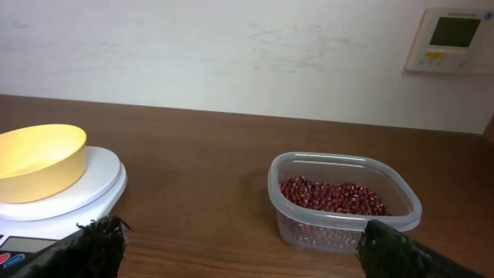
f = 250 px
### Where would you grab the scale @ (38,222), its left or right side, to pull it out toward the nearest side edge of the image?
left

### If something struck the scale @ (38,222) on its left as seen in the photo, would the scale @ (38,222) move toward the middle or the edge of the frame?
the middle

